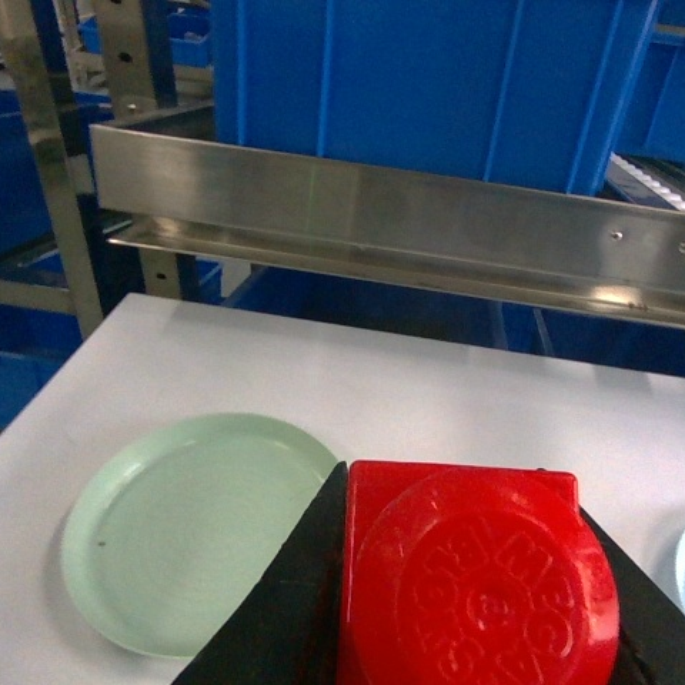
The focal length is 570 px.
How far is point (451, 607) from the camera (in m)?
0.062
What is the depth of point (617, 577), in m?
0.071
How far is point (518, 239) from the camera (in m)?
0.476
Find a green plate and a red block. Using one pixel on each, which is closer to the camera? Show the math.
Green plate: at (173, 531), depth ≈ 38.1 cm
Red block: at (478, 577), depth ≈ 6.4 cm
Compare the depths: 6.4 < 38.1
Answer: red block
